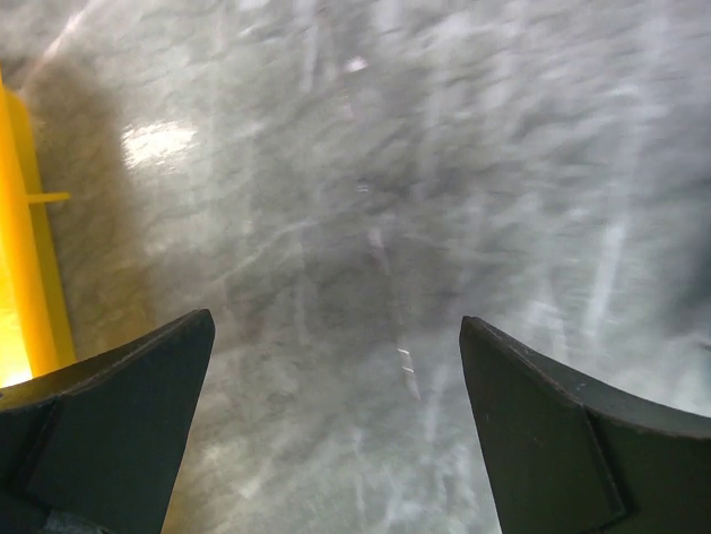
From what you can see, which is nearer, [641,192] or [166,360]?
[166,360]

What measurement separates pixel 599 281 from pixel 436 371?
9.6cm

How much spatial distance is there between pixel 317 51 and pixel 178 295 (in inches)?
4.30

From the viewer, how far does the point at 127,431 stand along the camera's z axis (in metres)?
0.094

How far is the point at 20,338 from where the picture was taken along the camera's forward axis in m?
0.140

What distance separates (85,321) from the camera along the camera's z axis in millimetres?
167

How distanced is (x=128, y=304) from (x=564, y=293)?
0.647ft

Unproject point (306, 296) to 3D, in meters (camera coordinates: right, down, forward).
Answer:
(-0.020, 0.013, 0.187)

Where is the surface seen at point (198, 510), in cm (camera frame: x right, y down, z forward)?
(-6.9, 10.7, 19.2)

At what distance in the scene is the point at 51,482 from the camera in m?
0.071

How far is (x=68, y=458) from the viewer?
75 mm

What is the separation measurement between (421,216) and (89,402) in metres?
0.144

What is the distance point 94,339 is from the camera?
16.9 cm

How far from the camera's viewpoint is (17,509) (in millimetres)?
67

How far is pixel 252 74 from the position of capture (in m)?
0.166

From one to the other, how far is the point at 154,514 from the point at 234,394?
0.260ft

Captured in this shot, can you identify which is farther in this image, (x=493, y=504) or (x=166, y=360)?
(x=493, y=504)

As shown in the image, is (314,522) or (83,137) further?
(314,522)

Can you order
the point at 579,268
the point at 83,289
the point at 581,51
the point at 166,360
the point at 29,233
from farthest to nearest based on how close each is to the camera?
the point at 579,268 → the point at 581,51 → the point at 83,289 → the point at 29,233 → the point at 166,360

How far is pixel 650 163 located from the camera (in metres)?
0.217

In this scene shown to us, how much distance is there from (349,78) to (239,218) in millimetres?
71

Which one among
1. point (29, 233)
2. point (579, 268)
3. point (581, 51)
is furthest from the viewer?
point (579, 268)

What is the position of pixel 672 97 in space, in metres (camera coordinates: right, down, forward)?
(0.153, -0.082, 0.213)
